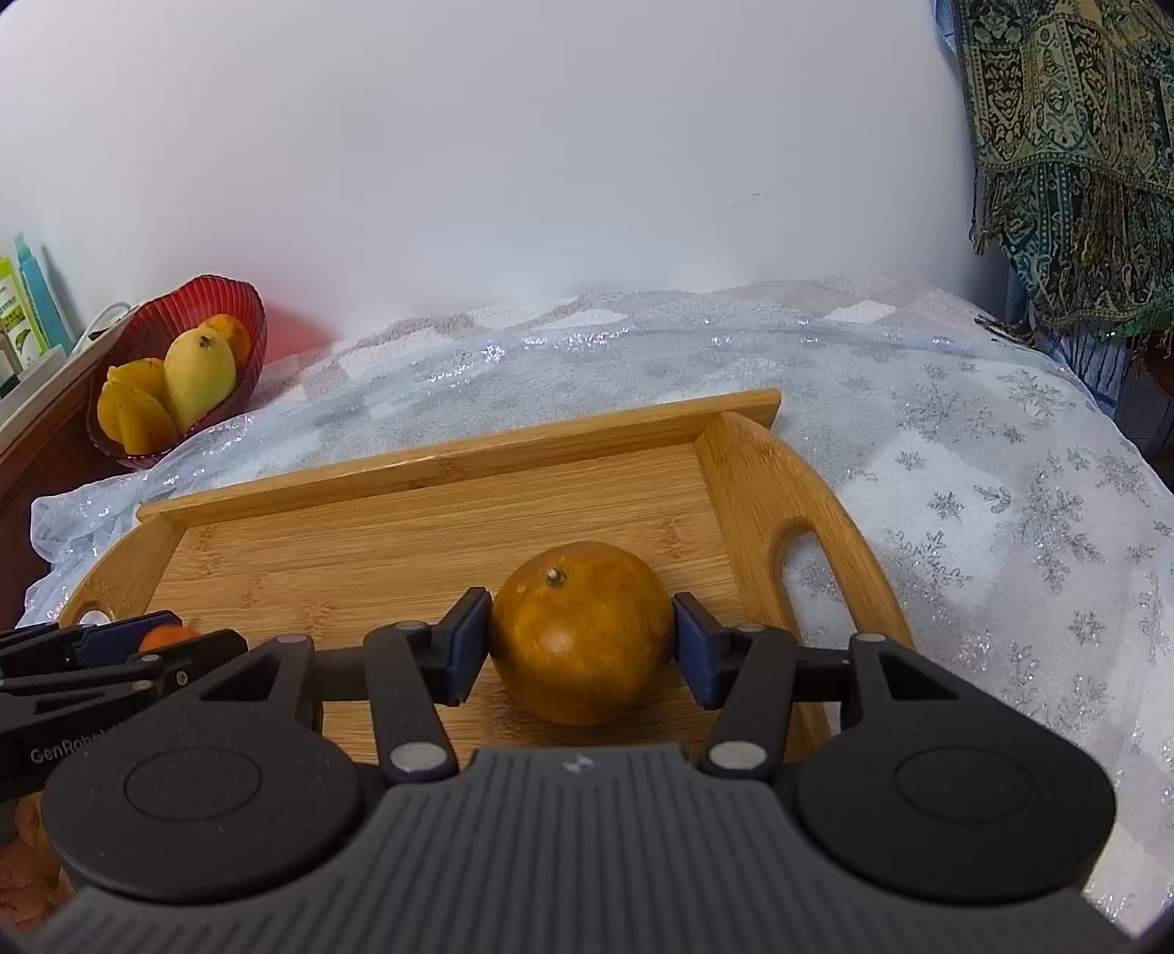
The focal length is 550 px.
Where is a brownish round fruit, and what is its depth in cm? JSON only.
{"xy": [580, 624], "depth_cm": 11.9}
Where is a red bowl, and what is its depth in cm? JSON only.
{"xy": [156, 323], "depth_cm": 44.9}
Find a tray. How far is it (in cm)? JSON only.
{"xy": [340, 551], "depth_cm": 23.4}
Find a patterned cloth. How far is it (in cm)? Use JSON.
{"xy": [1017, 525], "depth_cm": 18.4}
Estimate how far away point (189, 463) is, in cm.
32.8
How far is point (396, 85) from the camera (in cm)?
38.7
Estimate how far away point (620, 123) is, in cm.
41.3
